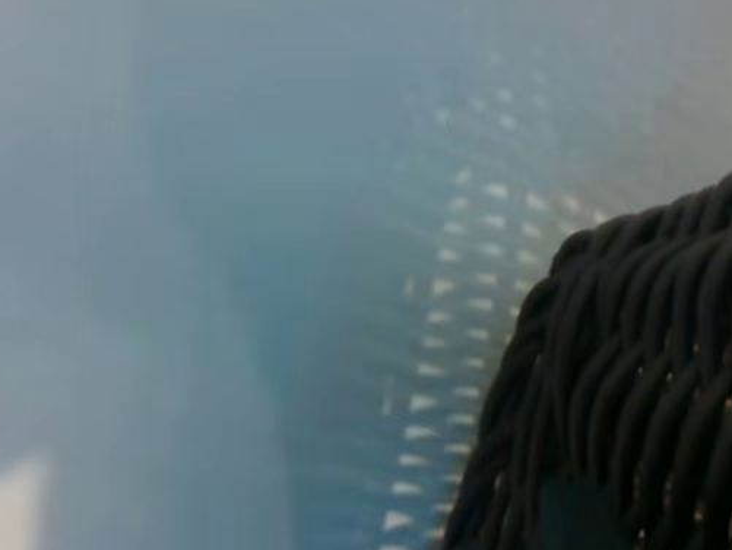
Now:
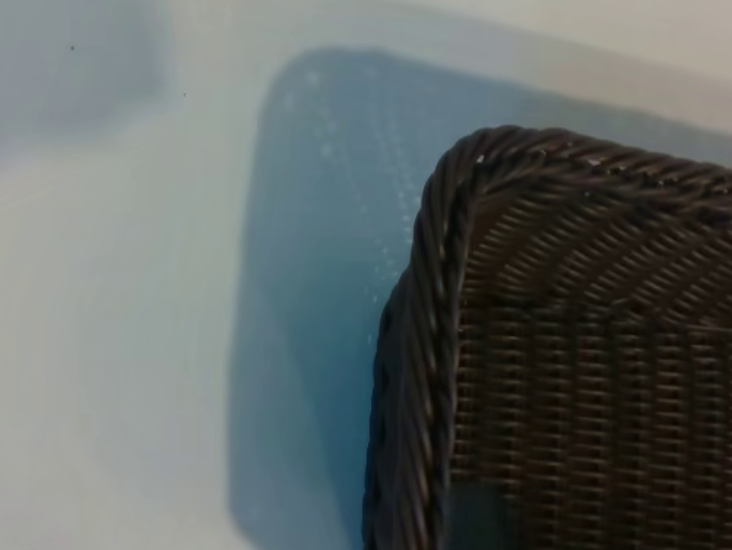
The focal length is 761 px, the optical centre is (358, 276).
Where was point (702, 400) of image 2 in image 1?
out of view
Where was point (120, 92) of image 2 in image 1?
out of view
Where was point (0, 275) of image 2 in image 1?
out of view
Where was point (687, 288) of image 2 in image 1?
out of view
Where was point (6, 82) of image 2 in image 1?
out of view
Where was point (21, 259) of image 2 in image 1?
out of view
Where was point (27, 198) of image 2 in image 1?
out of view
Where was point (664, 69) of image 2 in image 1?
out of view
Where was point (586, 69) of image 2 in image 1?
out of view
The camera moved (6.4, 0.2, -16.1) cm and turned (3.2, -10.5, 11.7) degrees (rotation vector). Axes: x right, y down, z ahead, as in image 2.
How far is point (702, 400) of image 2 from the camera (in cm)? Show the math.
Match in image 1: out of view, so can't triangulate
Depth ≈ 33.3 cm
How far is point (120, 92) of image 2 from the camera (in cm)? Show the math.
Match in image 1: out of view, so can't triangulate
Depth ≈ 27.6 cm
